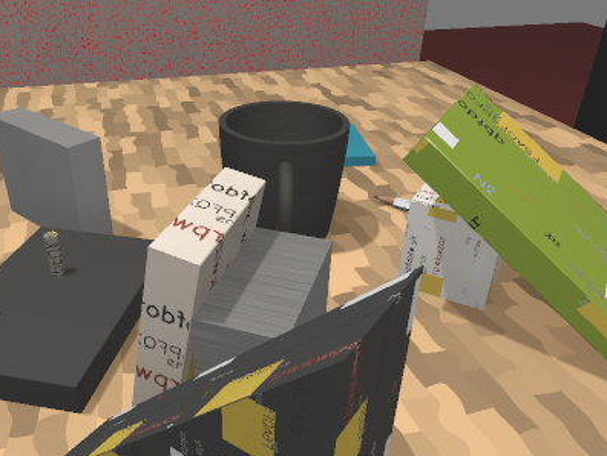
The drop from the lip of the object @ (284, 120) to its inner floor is 8.1 cm.
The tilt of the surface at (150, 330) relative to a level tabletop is 90°.
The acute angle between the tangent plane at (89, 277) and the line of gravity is 90°.
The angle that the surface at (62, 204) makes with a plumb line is 0°.
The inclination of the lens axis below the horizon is 29°.
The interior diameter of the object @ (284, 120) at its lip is 8.3 cm.
